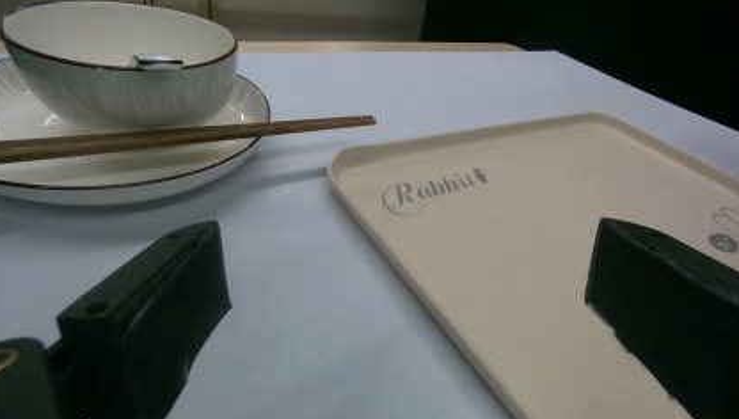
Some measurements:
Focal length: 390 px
Need depth of pixel [288, 25] from the camera. Give it in millimeters. Answer: around 1530mm
What distance is pixel [324, 348] from the camera at? Give it in millimeters. Answer: around 170mm
Who is nearer to the camera, pixel [487, 403] or pixel [158, 47]? Answer: pixel [487, 403]
